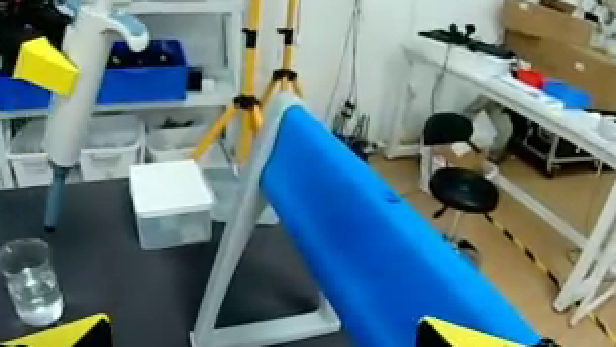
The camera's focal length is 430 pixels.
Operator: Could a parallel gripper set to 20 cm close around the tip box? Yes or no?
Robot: Yes
